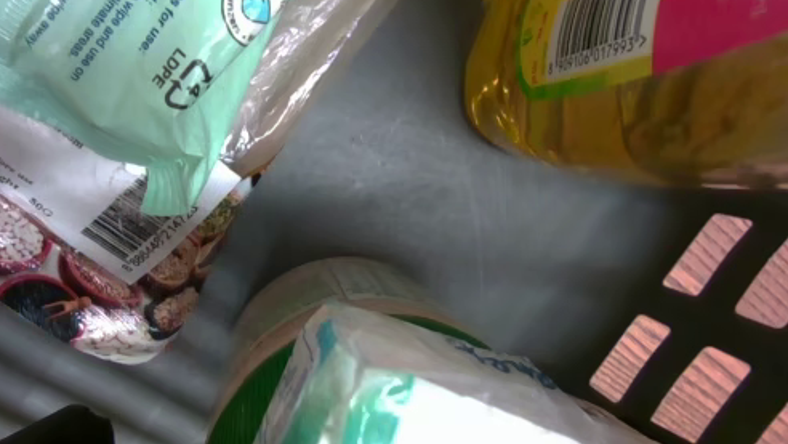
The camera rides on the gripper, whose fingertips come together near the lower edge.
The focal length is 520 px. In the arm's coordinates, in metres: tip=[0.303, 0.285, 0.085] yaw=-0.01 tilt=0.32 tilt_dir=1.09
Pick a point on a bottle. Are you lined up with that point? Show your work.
Bottle: at (663, 72)
Going straight down, the gripper lands at: (318, 328)
Offset right in the picture: about 0.046 m
Offset up in the picture: about 0.063 m
Picture right, in the arm's axes = (cos(yaw), sin(yaw)) = (cos(-0.01), sin(-0.01)) = (1.000, -0.010)
Picture up, in the arm's axes = (-sin(yaw), cos(yaw)) = (0.010, 1.000)
Move = offset right * picture right + offset up * picture up = 0.046 * (1.000, -0.010) + 0.063 * (0.010, 1.000) = (0.047, 0.063) m
New position = tip + move = (0.303, 0.285) + (0.047, 0.063) = (0.350, 0.348) m
Length of the move = sqrt(0.047^2 + 0.063^2) = 0.079 m
Lined up (within 0.02 m)? 0.079 >= 0.02, so no
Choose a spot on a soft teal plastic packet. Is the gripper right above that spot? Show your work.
Soft teal plastic packet: at (112, 48)
Going straight down, the gripper lands at: (318, 328)
Offset right in the picture: about -0.039 m
Offset up in the picture: about 0.068 m
Picture right, in the arm's axes = (cos(yaw), sin(yaw)) = (cos(-0.01), sin(-0.01)) = (1.000, -0.010)
Picture up, in the arm's axes = (-sin(yaw), cos(yaw)) = (0.010, 1.000)
Move = offset right * picture right + offset up * picture up = -0.039 * (1.000, -0.010) + 0.068 * (0.010, 1.000) = (-0.038, 0.068) m
New position = tip + move = (0.303, 0.285) + (-0.038, 0.068) = (0.265, 0.353) m
Length of the move = sqrt((-0.038)^2 + 0.068^2) = 0.078 m
Lined up (within 0.02 m)? 0.078 >= 0.02, so no
